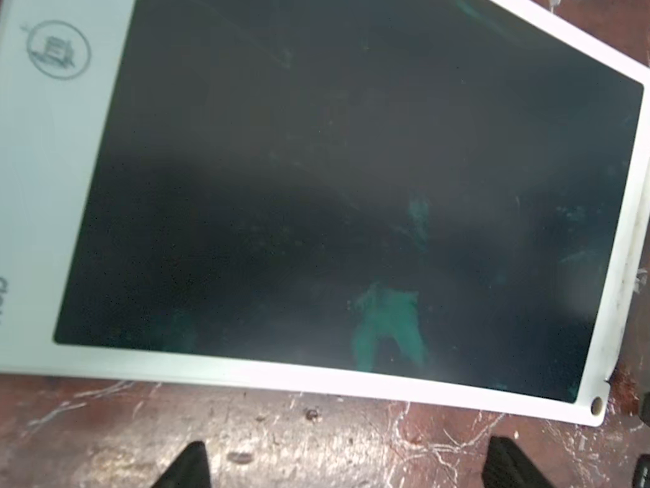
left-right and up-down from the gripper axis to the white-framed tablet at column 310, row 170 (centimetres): left: 1.3, up: 3.9
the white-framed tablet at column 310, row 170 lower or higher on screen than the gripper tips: higher
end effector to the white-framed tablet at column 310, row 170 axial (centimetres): 6.8
